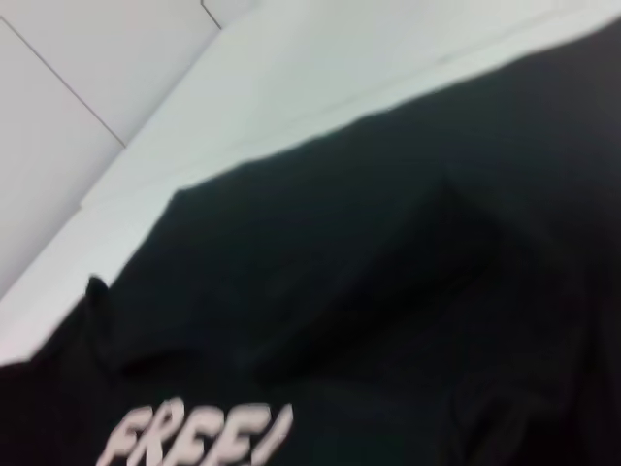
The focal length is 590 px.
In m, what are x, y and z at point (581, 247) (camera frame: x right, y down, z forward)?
(0.131, 0.006, 0.292)

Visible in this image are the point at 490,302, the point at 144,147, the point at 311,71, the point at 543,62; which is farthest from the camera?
the point at 144,147

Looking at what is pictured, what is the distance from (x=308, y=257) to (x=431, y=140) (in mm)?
130

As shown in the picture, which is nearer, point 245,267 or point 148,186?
point 245,267

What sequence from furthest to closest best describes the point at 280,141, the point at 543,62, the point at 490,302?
the point at 280,141 > the point at 543,62 > the point at 490,302

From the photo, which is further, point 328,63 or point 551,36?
point 328,63

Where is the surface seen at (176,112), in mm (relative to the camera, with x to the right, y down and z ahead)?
(-253, -221, 1064)

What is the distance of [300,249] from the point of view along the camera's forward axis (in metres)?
0.459

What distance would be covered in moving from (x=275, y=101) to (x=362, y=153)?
0.293 meters

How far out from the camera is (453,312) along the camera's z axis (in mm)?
318

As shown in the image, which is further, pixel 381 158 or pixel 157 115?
pixel 157 115

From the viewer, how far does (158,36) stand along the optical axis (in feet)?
3.974

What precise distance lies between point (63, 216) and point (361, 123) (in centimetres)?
69.6

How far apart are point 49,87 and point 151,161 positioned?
27.6cm

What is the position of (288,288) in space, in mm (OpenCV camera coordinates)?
(-20, 39, 426)

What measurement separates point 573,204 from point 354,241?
0.498ft

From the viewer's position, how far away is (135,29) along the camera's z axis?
117.2 centimetres

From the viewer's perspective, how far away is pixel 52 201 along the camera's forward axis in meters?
1.029

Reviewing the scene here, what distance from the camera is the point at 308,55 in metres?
0.813

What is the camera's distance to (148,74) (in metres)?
1.188

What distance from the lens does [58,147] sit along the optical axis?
104.6cm

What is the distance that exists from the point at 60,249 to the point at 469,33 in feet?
2.171

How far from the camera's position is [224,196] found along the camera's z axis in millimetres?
629
